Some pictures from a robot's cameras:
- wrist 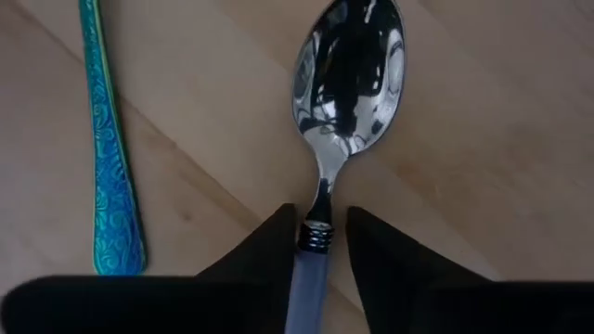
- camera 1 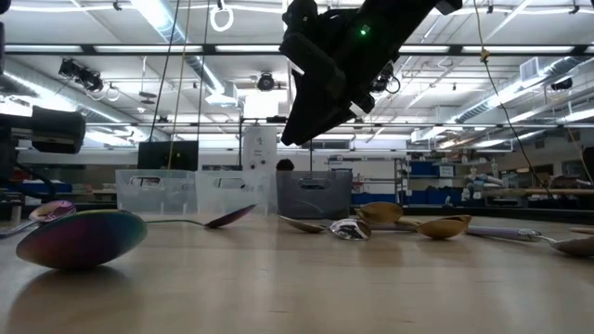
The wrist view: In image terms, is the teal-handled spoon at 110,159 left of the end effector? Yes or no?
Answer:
yes
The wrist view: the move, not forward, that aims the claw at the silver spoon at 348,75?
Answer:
Go 0 inches to the right and 2 inches up.
